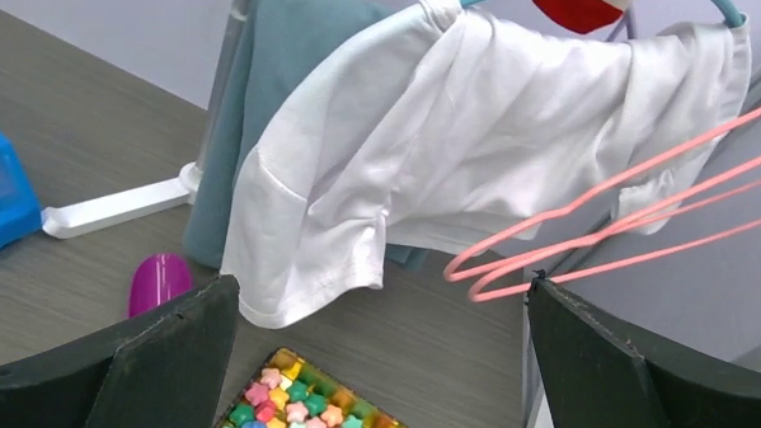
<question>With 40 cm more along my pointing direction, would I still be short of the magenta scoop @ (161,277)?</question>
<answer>No.</answer>
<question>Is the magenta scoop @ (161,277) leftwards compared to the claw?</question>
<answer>Yes.</answer>
